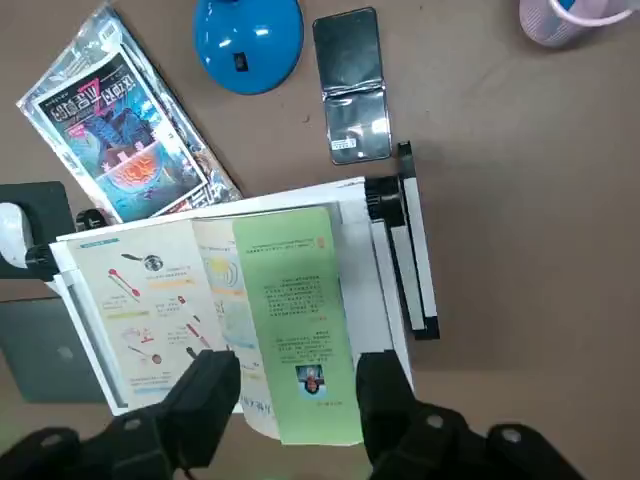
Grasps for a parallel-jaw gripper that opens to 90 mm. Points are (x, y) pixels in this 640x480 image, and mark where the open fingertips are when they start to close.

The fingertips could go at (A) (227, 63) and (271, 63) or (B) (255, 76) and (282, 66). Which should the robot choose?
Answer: A

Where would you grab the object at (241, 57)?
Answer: [[244, 36], [253, 94]]

